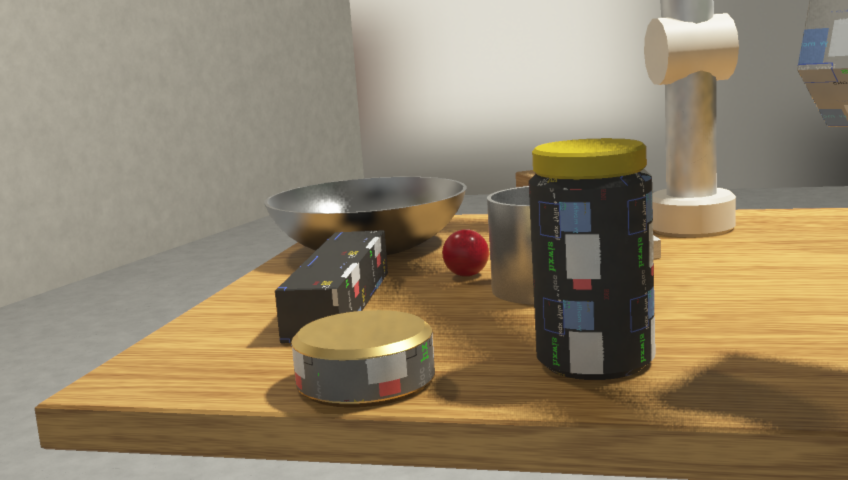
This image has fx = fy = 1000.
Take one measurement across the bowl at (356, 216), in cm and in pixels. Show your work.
Actual span ≈ 16.9 cm
Edge pixels: (271, 216), (453, 216)
Span in the image = 453 − 271 = 182 px
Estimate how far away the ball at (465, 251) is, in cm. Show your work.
Actual span ≈ 3.9 cm
Edge pixels: (465, 229), (465, 276)
Span in the image = 276 − 229 = 47 px
Distance = focal length × actual span ÷ span in the image = 1000 × 3.9 ÷ 47 = 83.0 cm
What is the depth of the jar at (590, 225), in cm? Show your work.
Actual span ≈ 14.1 cm
Edge pixels: (589, 139), (594, 379)
Span in the image = √((594 − 589)² + (379 − 139)²) = 240 px
Distance = focal length × actual span ÷ span in the image = 1000 × 14.1 ÷ 240 = 58.8 cm
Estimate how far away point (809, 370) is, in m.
0.583
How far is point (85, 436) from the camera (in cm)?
61.0
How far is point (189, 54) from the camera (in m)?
4.675
